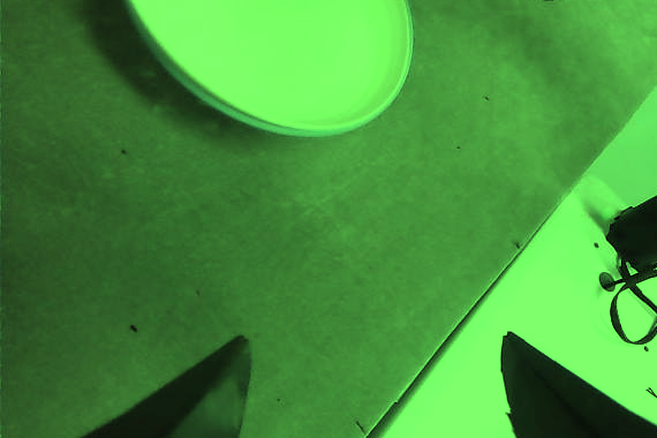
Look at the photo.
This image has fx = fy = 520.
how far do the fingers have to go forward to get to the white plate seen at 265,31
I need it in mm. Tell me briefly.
Roughly 361 millimetres ahead of the tips.
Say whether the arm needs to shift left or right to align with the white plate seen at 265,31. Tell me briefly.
Easy: left.
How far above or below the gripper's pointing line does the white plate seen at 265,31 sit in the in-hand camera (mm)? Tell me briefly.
Estimate: 67 millimetres up.
